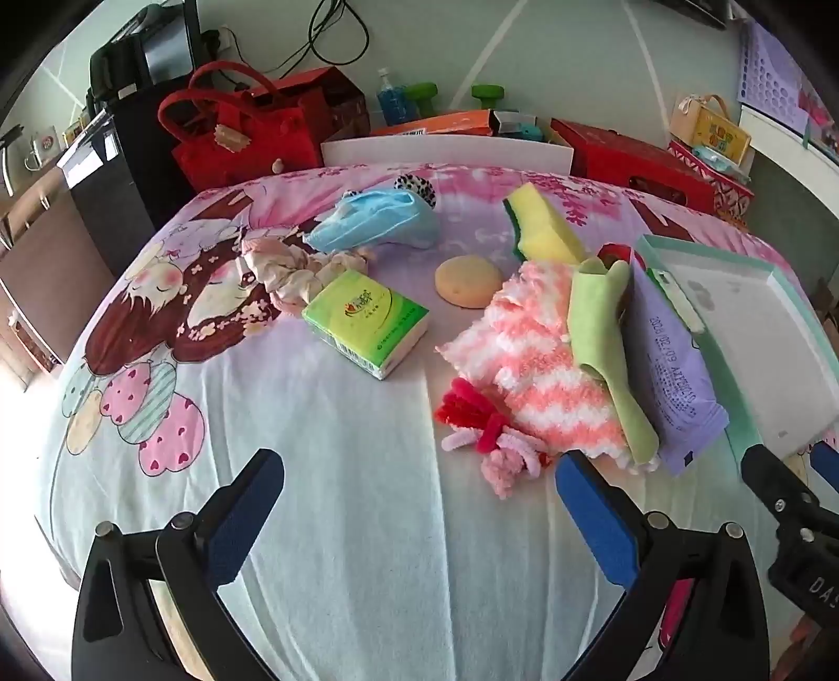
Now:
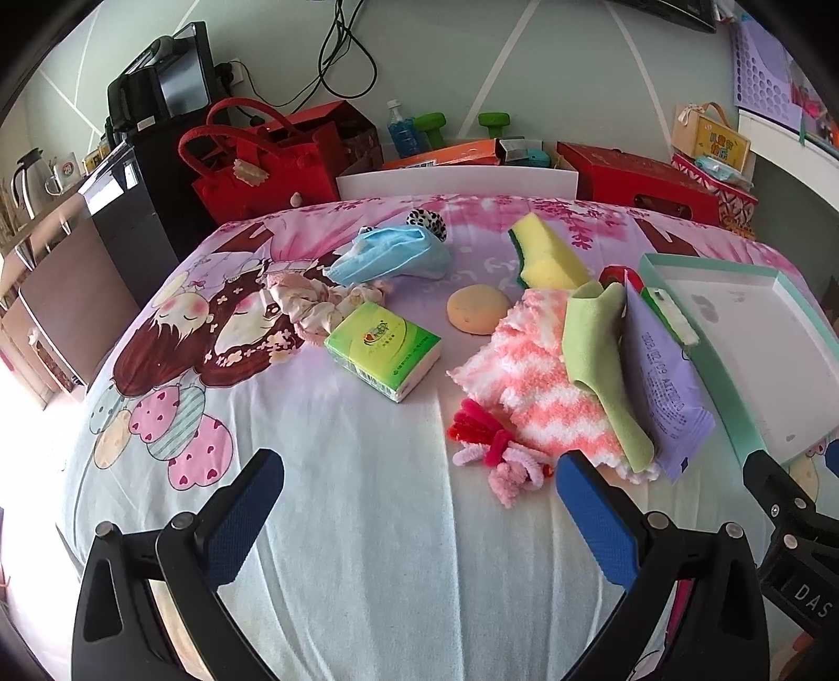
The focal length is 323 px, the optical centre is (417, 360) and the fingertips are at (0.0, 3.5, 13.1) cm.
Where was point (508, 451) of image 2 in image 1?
[503, 437]
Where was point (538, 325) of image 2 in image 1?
[540, 300]
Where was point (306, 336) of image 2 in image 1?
[283, 307]
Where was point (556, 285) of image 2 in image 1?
[557, 259]
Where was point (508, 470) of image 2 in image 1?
[503, 457]
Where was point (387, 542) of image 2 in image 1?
[371, 535]
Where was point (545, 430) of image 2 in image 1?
[543, 415]
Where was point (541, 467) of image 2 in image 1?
[539, 455]
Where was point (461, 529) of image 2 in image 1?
[451, 521]
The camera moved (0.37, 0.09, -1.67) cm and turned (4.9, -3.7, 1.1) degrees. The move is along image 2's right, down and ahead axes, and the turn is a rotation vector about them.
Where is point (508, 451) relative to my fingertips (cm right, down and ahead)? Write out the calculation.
Match in image 1: (503, 437)
Lens distortion: small
With the camera's turn undone = (503, 437) rotated by (-4.9, 3.7, -1.1) degrees = (530, 467)
Parallax in x = 530 − 508 = 22 px
Pixels from centre = 530 − 417 = 113 px
Depth = (focal length × move right − pixels from centre × move ahead) / parallax = (323 × 0.37 − 113 × (-1.67)) / 22 = (119.51 − (-188.71)) / 22 = 308.22 / 22 = 14.0 cm
Right of the camera ≈ 4.2 cm
Down from the camera ≈ 4.2 cm
From the fingertips = (right, down, depth) − fingertips = (4.2, 4.2, 14.0) − (0.0, 3.5, 13.1) = (4.2, 0.7, 0.9) cm
Is that point where the fingertips would close? maybe
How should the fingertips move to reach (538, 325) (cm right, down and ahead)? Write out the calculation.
Match in image 1: (540, 300)
Lens distortion: small
With the camera's turn undone = (540, 300) rotated by (-4.9, 3.7, -1.1) degrees = (562, 324)
Parallax in x = 562 − 538 = 24 px
Pixels from centre = 562 − 417 = 145 px
Depth = (focal length × move right − pixels from centre × move ahead) / parallax = (323 × 0.37 − 145 × (-1.67)) / 24 = (119.51 − (-242.15)) / 24 = 361.66 / 24 = 15.1 cm
Right of the camera ≈ 5.9 cm
Down from the camera ≈ -1.7 cm
From the fingertips = (right, down, depth) − fingertips = (5.9, -1.7, 15.1) − (0.0, 3.5, 13.1) = (5.9, -5.2, 2.0) cm
Is that point where the fingertips would close? no
